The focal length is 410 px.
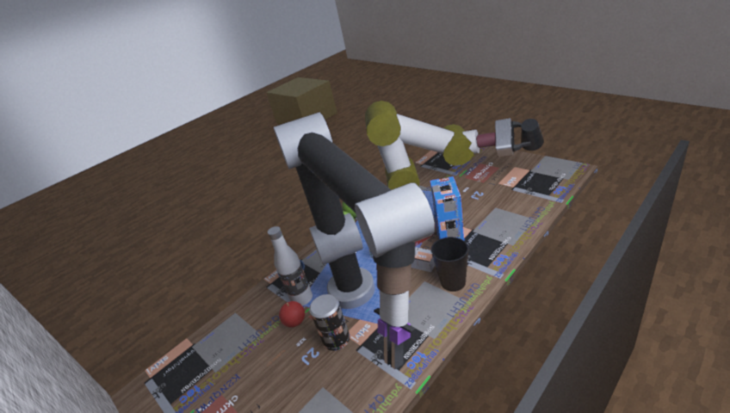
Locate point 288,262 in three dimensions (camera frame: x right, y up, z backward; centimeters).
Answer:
(-18.4, -13.7, -99.8)

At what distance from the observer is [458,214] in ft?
3.495

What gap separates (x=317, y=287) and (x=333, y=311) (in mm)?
249

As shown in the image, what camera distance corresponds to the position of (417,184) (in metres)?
1.239

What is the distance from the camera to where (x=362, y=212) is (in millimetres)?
633

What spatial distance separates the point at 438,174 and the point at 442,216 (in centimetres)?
43.2

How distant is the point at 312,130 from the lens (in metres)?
0.832

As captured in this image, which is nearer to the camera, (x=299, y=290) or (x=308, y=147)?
(x=308, y=147)

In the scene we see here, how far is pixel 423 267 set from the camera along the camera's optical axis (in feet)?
3.555

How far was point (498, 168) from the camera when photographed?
1425mm

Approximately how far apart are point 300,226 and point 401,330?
2110 millimetres

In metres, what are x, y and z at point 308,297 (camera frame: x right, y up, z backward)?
(-0.147, -0.237, -1.075)

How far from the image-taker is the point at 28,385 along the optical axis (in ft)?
1.664

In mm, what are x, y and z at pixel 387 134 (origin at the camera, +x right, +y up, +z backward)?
(63, 200, -1144)

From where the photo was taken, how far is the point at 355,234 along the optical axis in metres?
0.941

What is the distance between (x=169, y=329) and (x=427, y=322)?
5.865ft

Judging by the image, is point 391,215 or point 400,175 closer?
point 391,215

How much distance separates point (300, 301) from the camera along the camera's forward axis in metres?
1.066

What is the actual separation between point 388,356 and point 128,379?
1809mm

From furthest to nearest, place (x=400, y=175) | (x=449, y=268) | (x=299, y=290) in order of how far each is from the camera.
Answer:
(x=400, y=175) > (x=299, y=290) > (x=449, y=268)

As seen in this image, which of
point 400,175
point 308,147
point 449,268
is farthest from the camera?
point 400,175

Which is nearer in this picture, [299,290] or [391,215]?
[391,215]

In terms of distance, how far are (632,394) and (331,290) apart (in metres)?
1.222
